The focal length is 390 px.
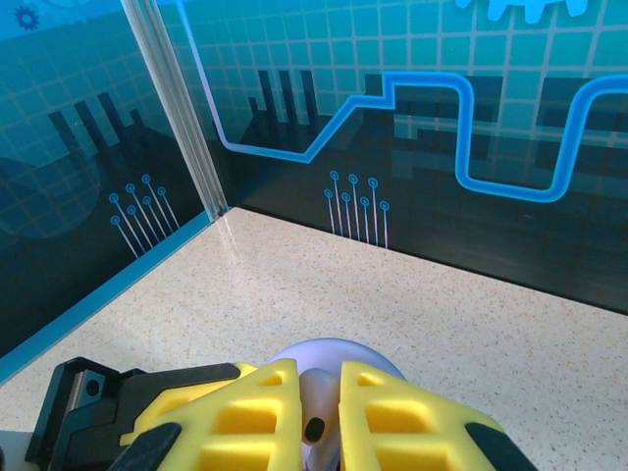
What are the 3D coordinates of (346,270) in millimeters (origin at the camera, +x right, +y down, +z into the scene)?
(53, 52, 643)

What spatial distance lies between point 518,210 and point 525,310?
0.139 metres

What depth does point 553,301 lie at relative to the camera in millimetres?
525

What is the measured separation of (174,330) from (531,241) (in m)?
0.537

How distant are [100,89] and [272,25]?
1.066 ft

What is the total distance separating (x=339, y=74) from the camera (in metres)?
0.540

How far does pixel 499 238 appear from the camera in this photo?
21.22 inches

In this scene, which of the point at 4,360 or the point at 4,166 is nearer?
the point at 4,166

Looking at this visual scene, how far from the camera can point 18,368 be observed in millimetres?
602

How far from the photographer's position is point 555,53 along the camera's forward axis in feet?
1.261

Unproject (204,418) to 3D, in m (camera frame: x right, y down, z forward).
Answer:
(-0.019, 0.031, 0.065)

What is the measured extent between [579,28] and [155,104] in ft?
2.220

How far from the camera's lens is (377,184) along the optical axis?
61.1 cm

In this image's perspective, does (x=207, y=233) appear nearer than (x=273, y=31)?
No

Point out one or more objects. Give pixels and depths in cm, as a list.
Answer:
- pale purple earbud [318,418]: 8.9 cm

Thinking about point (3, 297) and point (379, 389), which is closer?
point (379, 389)

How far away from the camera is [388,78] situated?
50.1 cm

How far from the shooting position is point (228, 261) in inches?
28.16
